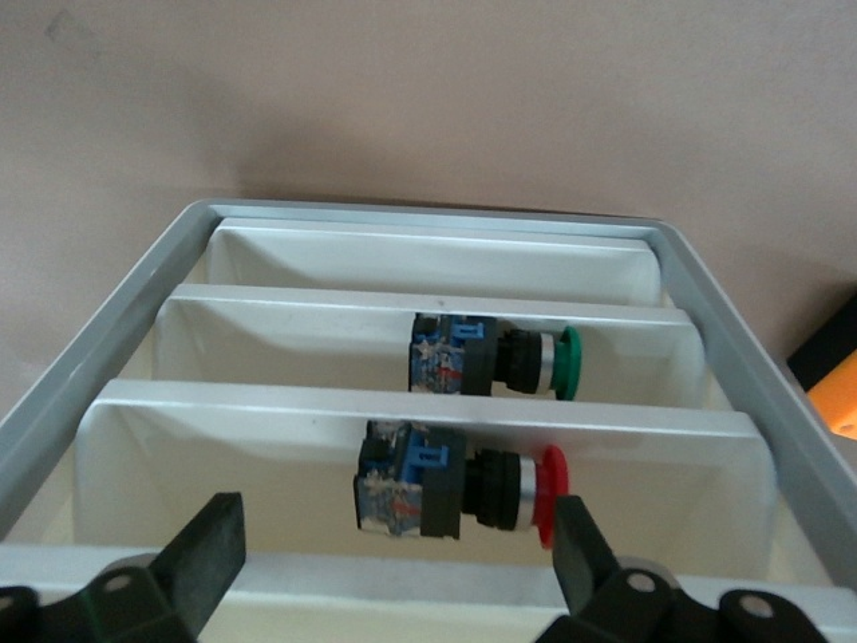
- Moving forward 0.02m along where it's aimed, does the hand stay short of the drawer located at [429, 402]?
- Yes.
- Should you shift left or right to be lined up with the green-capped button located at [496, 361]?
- With the gripper as reference, the green-capped button located at [496, 361] sits to the right.
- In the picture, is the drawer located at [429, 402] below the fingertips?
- No.
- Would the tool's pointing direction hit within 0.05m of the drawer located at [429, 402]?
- Yes.
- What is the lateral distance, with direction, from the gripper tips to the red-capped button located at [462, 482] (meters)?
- The off-center distance of the red-capped button located at [462, 482] from the gripper centerline is 0.021m right.
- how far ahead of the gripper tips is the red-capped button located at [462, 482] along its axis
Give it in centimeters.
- Only counting the approach direction, the red-capped button located at [462, 482] is forward of the fingertip plane by 2.4cm.
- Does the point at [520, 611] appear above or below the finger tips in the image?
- In the image, the point at [520, 611] is below the finger tips.
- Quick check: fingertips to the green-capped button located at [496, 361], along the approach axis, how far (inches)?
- The along-axis distance from the fingertips to the green-capped button located at [496, 361] works out to 3.0in.
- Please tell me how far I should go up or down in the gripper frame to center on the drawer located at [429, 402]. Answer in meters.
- In the gripper's frame, the vertical correction needed to align with the drawer located at [429, 402] is 0.031m up.
